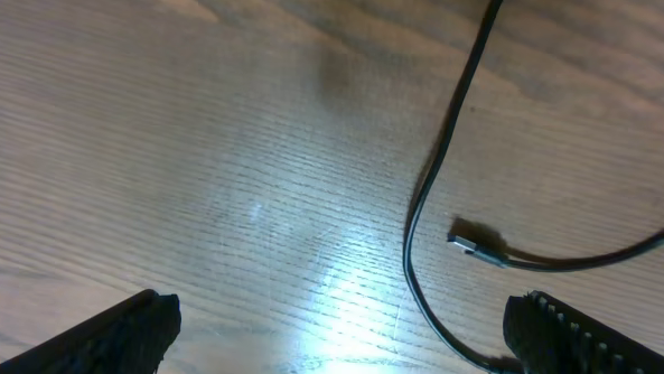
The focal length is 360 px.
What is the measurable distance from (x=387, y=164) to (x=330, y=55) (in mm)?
66

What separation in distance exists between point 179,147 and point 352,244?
116 mm

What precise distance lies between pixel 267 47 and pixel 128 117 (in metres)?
0.091

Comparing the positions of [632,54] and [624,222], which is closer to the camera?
[632,54]

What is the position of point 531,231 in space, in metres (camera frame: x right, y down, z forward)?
(0.116, 0.026, 0.207)

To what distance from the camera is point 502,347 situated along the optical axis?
23.2cm

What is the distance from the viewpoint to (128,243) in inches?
9.30

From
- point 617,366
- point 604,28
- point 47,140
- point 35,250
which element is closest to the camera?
point 617,366

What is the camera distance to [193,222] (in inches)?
8.93

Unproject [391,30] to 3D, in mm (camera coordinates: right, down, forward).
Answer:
(30, -79, 183)

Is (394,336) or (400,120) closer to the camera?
(400,120)

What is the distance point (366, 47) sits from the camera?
0.186 meters

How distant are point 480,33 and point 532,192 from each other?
0.091 meters

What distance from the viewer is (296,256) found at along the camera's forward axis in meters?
0.227

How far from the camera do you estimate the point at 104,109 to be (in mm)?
211

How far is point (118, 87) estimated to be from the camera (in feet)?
0.677

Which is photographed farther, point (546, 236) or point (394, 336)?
point (394, 336)

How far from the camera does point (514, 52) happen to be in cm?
18.0

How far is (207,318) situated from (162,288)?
3.6cm

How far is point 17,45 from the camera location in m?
0.205

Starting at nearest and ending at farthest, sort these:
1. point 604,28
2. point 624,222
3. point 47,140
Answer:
1. point 604,28
2. point 624,222
3. point 47,140

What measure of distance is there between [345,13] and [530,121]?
0.112 meters

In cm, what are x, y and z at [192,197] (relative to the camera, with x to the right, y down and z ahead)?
(-8.4, 0.6, 22.2)
